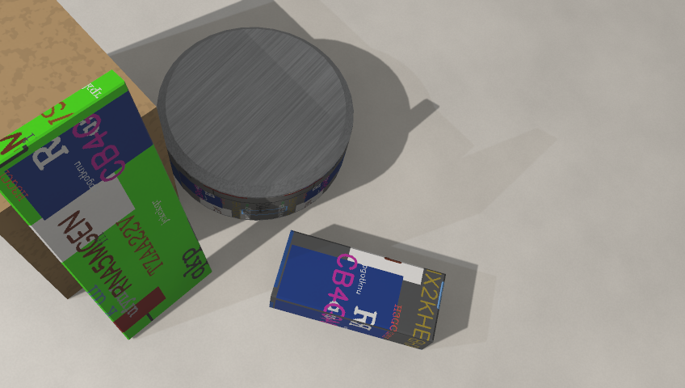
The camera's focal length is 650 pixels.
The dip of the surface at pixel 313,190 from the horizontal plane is 90°.
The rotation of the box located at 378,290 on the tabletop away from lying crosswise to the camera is 14°.
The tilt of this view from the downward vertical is 24°.
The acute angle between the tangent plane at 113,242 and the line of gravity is 14°.
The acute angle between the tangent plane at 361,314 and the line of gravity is 89°.
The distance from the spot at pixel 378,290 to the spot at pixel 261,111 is 9.0 cm.
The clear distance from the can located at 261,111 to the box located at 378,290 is 1.2 cm.
